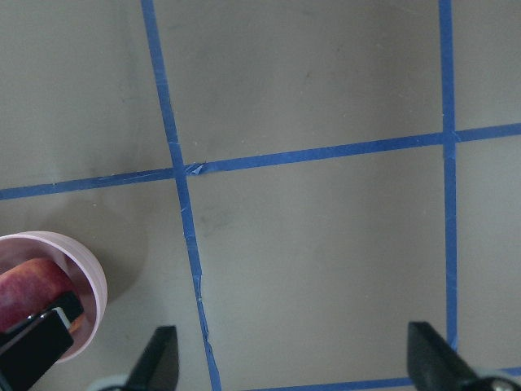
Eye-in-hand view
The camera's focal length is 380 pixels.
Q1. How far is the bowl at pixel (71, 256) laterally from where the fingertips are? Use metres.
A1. 0.164 to the left

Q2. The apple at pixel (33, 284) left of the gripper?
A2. Yes.

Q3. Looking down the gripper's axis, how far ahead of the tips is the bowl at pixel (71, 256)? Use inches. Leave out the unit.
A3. 5.3

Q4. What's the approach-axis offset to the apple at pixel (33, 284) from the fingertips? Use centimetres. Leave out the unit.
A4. 13.2

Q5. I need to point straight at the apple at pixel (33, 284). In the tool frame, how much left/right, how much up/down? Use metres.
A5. 0.193 to the left, 0.025 down

